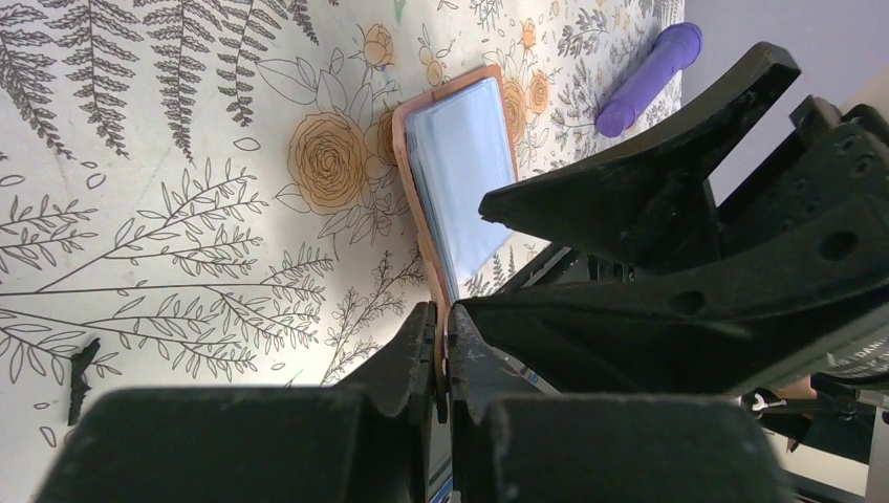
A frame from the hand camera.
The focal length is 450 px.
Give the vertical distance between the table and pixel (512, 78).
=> about 0.0 centimeters
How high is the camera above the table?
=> about 15.2 centimeters
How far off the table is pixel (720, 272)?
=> about 13.9 centimeters
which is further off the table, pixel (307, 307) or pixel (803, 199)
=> pixel (803, 199)
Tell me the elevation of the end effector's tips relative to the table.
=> about 6.3 centimeters
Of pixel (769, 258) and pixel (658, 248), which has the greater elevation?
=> pixel (769, 258)
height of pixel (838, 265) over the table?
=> about 16.1 centimeters
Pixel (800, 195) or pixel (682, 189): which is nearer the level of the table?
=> pixel (682, 189)
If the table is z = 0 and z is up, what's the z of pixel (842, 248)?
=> about 16.1 centimeters
